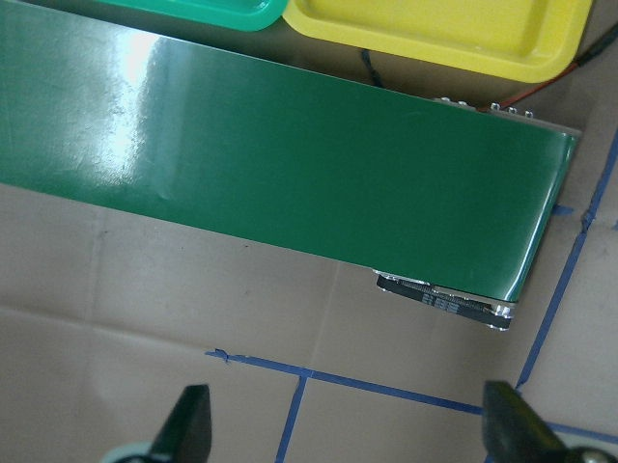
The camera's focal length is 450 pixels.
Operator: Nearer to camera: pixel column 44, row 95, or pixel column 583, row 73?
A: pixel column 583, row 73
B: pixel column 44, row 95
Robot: B: pixel column 44, row 95
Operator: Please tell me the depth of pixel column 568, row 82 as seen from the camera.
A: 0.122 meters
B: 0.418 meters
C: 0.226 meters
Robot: B: 0.418 meters
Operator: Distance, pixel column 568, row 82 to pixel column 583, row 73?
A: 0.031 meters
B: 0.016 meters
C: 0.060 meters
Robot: B: 0.016 meters
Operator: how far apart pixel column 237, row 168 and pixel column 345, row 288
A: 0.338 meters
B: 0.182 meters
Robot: B: 0.182 meters
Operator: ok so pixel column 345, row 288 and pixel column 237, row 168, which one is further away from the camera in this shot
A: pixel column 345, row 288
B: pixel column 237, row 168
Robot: A: pixel column 345, row 288
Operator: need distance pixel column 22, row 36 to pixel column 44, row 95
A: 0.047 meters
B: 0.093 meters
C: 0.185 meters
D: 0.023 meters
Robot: A: 0.047 meters
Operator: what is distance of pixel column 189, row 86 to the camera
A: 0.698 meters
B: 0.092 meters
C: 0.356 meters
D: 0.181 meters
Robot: C: 0.356 meters
